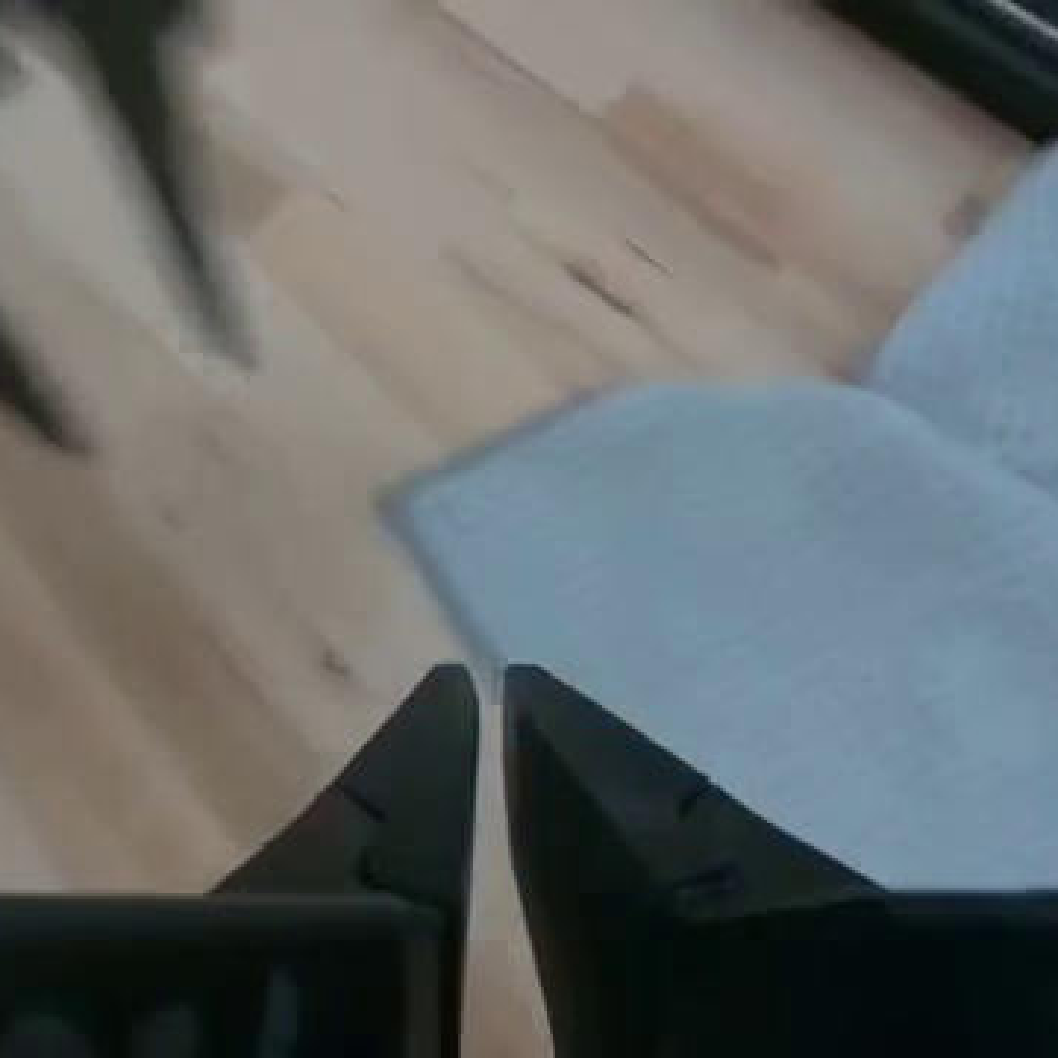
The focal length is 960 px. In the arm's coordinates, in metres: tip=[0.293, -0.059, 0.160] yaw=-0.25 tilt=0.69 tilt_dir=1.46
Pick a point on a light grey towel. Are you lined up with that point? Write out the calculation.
Light grey towel: at (941, 589)
Where the gripper would land, going straight down: (493, 791)
Error right in the picture ≈ 0.135 m
Error up in the picture ≈ 0.058 m
Picture right, in the arm's axes = (cos(yaw), sin(yaw)) = (cos(-0.25), sin(-0.25)) = (0.969, -0.247)
Picture up, in the arm's axes = (-sin(yaw), cos(yaw)) = (0.247, 0.969)
Move = error right × picture right + error up × picture up = 0.135 × (0.969, -0.247) + 0.058 × (0.247, 0.969) = (0.145, 0.023) m
Goal = tip + move = (0.293, -0.059) + (0.145, 0.023) = (0.438, -0.036) m
Distance to move = √(0.145² + 0.023²) = 0.147 m
Lined up (within 0.02 m)? 0.147 ≥ 0.02, so no
